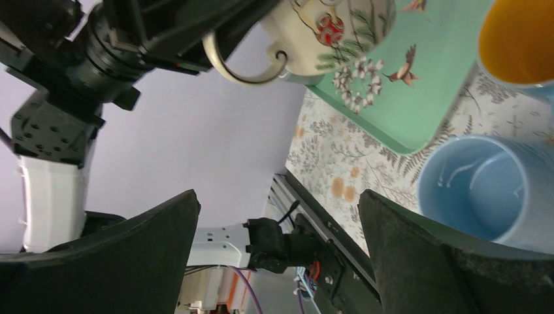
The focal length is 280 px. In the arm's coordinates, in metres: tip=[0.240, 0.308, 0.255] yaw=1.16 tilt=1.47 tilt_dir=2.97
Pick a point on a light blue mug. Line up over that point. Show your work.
Light blue mug: pixel (485, 183)
Spot straight below the gripper: (549, 228)
Gap right in the image ≈ -0.034 m
Gap up in the image ≈ 0.052 m
Image right, in the arm's axes = (cos(yaw), sin(yaw)) = (cos(1.16), sin(1.16)) = (0.399, 0.917)
Image up, in the arm's axes = (-sin(yaw), cos(yaw)) = (-0.917, 0.399)
Move = gap right × image right + gap up × image up = -0.034 × (0.399, 0.917) + 0.052 × (-0.917, 0.399) = (-0.061, -0.010) m
Target = tip + move = (0.240, 0.308) + (-0.061, -0.010) = (0.179, 0.298) m
Distance to move = √((-0.061)² + (-0.010)²) = 0.062 m
Lined up before moving (within 0.02 m)? 0.062 ≥ 0.02, so no
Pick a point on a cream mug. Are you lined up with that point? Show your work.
Cream mug: pixel (326, 32)
Spot straight below the gripper: (549, 228)
Gap right in the image ≈ 0.022 m, after correcting for the viewing angle (in raw pixels, the point is left of the landing spot)
Gap up in the image ≈ 0.108 m
Image right, in the arm's axes = (cos(yaw), sin(yaw)) = (cos(1.16), sin(1.16)) = (0.399, 0.917)
Image up, in the arm's axes = (-sin(yaw), cos(yaw)) = (-0.917, 0.399)
Move = gap right × image right + gap up × image up = 0.022 × (0.399, 0.917) + 0.108 × (-0.917, 0.399) = (-0.090, 0.063) m
Target = tip + move = (0.240, 0.308) + (-0.090, 0.063) = (0.150, 0.371) m
Distance to move = √((-0.090)² + 0.063²) = 0.110 m
Lined up (within 0.02 m)? 0.110 ≥ 0.02, so no
